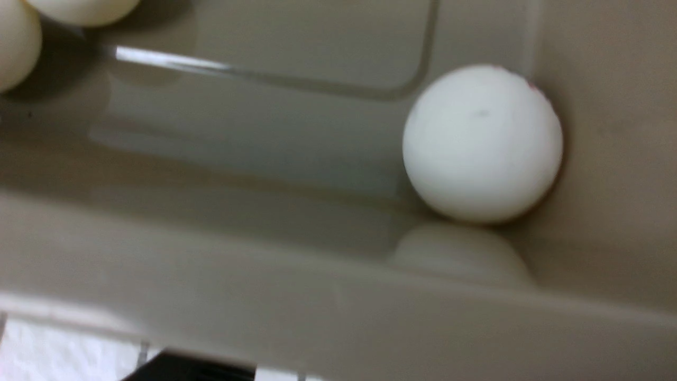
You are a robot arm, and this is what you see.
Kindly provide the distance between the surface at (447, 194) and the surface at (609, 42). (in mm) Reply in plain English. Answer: I'd say 55 mm.
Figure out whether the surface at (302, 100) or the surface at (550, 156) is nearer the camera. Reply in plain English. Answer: The surface at (550, 156) sits closer.
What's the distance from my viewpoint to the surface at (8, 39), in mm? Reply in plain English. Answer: Maybe 136 mm.
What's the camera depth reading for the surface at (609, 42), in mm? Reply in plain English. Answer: I'd estimate 120 mm.
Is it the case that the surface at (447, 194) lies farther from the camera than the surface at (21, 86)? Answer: No
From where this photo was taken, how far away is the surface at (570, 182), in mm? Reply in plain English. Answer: Around 121 mm.
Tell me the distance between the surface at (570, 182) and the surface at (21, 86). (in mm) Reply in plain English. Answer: roughly 169 mm
